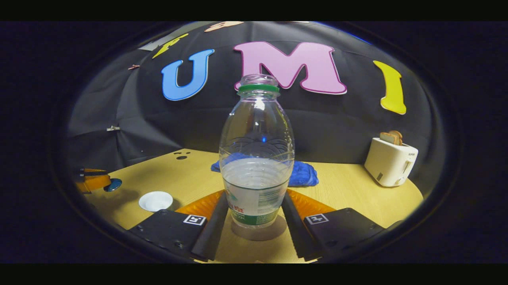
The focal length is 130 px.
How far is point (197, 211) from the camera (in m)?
0.087
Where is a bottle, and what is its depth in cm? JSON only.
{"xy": [256, 149], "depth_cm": 9.0}
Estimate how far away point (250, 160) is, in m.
0.091
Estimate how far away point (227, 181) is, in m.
0.102
